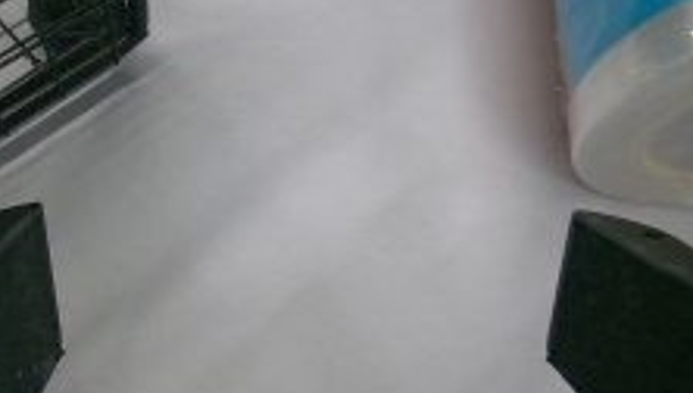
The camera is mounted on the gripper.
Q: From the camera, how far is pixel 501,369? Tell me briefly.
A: I'd say 13.2 cm.
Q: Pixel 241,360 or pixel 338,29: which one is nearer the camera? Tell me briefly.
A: Pixel 241,360 is nearer the lens.
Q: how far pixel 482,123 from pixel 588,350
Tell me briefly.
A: roughly 6.5 cm
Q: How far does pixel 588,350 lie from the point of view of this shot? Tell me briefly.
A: Pixel 588,350 sits about 10.0 cm away.
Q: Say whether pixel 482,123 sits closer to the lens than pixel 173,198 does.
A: No.
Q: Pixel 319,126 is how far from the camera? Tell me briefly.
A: It's about 14.4 cm away.
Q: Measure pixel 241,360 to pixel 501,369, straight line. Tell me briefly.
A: ~5.0 cm
